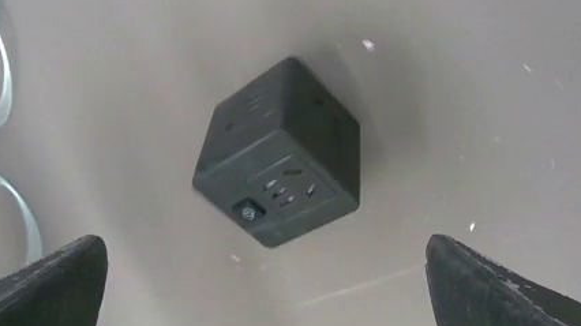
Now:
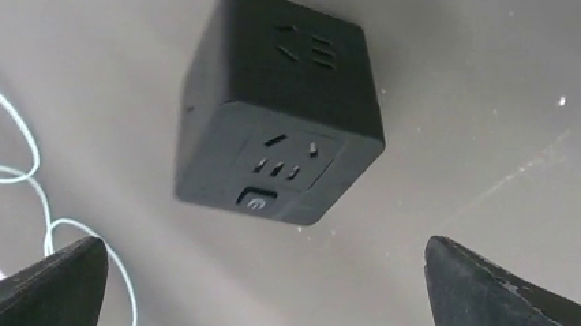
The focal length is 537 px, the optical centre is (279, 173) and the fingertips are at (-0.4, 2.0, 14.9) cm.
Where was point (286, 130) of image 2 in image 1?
[304, 168]
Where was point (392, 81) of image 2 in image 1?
[371, 166]
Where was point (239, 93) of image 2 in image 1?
[288, 127]
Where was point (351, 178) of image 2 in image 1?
[318, 223]
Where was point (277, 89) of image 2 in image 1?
[310, 138]
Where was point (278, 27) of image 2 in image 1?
[316, 99]
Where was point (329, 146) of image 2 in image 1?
[324, 192]
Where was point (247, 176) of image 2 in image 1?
[255, 189]
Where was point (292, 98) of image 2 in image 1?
[316, 148]
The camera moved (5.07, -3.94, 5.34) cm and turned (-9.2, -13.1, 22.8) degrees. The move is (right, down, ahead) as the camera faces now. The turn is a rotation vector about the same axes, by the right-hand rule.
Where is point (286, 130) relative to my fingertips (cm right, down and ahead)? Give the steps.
Match in image 1: (304, 168)
Lens distortion: small
Without the rotation = (304, 168) rotated by (9.2, 13.1, -22.8) degrees = (407, 46)
Parallax in x = 407 - 286 = 121 px
Pixels from centre = 407 - 279 = 128 px
Depth = (focal length * move right - pixels from centre * move ahead) / parallax = (537 * 5.07 - 128 * 5.34) / 121 = (2722.59 - 683.52) / 121 = 2039.07 / 121 = 16.9 cm
Right of the camera = (x - centre x) * depth / focal length = (286 - 279) * 16.9 / 537 = 0.2 cm
Down from the camera = (y - centre y) * depth / focal length = (130 - 173) * 16.9 / 537 = -1.4 cm
Offset = (right, down, depth) - fingertips = (0.2, -1.4, 16.9) - (-0.4, 2.0, 14.9) = (0.6, -3.4, 2.0) cm
Between the fingers? no
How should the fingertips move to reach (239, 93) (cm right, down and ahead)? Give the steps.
Match in image 1: (288, 127)
Lens distortion: small
Without the rotation = (288, 127) rotated by (9.2, 13.1, -22.8) degrees = (375, 13)
Parallax in x = 375 - 239 = 136 px
Pixels from centre = 375 - 279 = 96 px
Depth = (focal length * move right - pixels from centre * move ahead) / parallax = (537 * 5.07 - 96 * 5.34) / 136 = (2722.59 - 512.64) / 136 = 2209.95 / 136 = 16.2 cm
Right of the camera = (x - centre x) * depth / focal length = (239 - 279) * 16.2 / 537 = -1.2 cm
Down from the camera = (y - centre y) * depth / focal length = (93 - 173) * 16.2 / 537 = -2.4 cm
Offset = (right, down, depth) - fingertips = (-1.2, -2.4, 16.2) - (-0.4, 2.0, 14.9) = (-0.8, -4.4, 1.3) cm
Between the fingers? no
